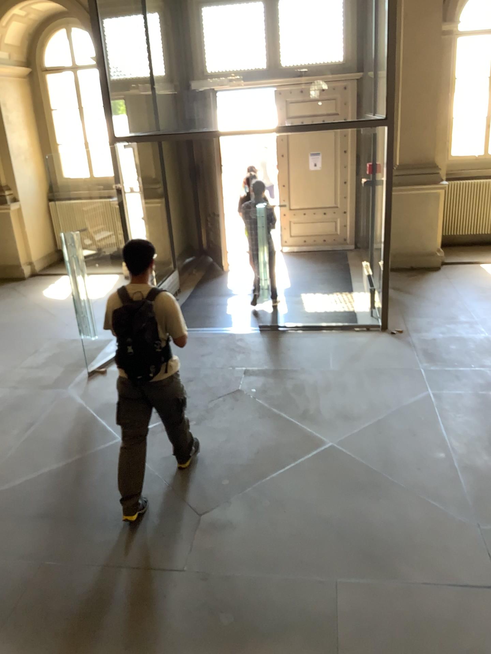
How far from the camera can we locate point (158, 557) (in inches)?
132

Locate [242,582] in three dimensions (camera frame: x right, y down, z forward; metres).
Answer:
(-0.01, 1.51, 3.14)

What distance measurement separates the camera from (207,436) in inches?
183

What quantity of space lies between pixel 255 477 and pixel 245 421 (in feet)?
2.75

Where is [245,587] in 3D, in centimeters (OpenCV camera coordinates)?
(1, 152, 311)

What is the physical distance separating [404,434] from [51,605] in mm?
2803

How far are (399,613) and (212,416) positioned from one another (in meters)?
2.46

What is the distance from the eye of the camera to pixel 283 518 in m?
3.61

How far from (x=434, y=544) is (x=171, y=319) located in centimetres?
212

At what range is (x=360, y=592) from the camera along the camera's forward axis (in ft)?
9.92

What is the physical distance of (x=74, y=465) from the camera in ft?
14.2

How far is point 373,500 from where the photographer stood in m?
3.72

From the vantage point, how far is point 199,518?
366cm

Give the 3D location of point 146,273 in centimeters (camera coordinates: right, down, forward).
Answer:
(-63, -30, 351)

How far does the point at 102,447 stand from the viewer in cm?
457

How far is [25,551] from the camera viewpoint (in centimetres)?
347

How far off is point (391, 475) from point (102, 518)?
6.73 ft
